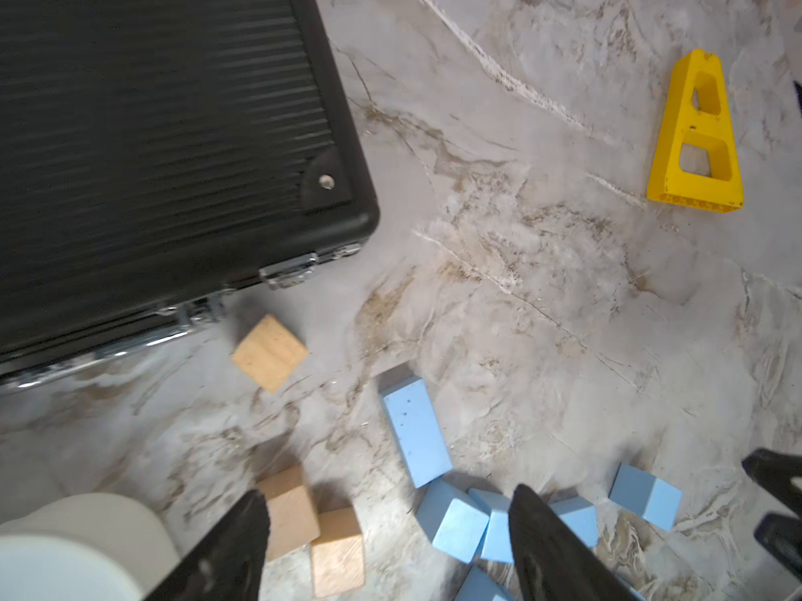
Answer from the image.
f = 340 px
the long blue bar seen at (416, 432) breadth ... 0.029 m.
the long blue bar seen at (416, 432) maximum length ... 0.063 m.
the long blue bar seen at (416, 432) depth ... 0.217 m.
